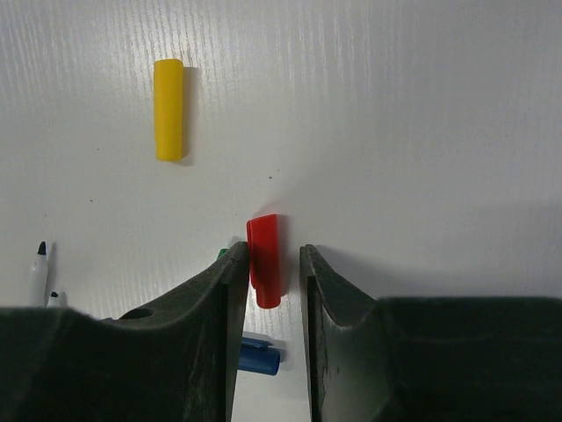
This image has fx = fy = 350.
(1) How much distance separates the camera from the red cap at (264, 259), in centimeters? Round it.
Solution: 15 cm
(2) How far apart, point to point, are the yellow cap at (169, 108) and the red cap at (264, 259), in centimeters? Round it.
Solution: 7 cm
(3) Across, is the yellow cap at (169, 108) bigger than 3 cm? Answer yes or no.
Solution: no
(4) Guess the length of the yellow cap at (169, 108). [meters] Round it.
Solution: 0.04 m
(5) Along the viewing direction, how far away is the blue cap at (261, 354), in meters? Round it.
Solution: 0.16 m
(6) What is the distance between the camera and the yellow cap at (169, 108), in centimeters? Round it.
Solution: 14 cm
